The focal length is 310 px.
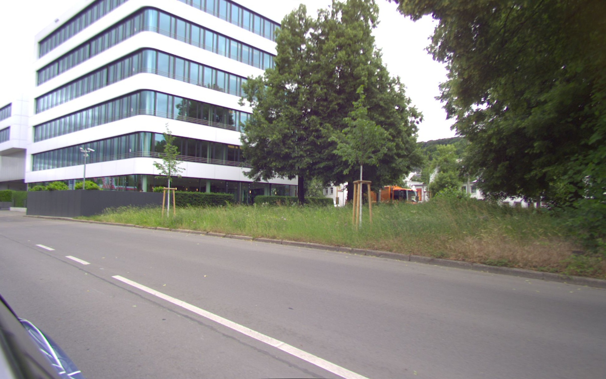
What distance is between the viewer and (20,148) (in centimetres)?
4509

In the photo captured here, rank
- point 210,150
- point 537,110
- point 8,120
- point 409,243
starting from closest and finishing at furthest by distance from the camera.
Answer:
point 409,243, point 537,110, point 210,150, point 8,120

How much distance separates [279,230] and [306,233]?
1263 mm

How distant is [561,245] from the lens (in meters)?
6.03

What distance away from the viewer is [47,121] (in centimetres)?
3830

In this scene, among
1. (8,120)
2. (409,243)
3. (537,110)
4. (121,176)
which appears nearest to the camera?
(409,243)

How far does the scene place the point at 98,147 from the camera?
30991mm

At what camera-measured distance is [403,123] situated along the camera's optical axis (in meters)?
21.1

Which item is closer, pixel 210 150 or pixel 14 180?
pixel 210 150

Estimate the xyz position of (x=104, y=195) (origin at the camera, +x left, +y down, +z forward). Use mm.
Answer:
(13325, 432, 21641)

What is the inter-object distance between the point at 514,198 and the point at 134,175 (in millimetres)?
27136

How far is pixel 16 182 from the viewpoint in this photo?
57.2 meters

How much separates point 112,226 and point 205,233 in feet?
25.2

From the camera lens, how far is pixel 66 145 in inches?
1372

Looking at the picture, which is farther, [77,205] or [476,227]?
[77,205]

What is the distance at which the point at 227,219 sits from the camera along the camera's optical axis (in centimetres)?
1221

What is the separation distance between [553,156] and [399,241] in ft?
27.8

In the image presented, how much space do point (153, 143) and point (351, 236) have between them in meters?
23.6

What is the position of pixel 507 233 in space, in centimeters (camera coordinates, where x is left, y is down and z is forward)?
(-470, 98, 707)

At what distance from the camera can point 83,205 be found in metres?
20.8

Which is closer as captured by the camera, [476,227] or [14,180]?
[476,227]

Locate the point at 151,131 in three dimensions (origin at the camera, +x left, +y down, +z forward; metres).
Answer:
(12.57, -4.69, 26.89)

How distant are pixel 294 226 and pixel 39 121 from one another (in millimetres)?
44464
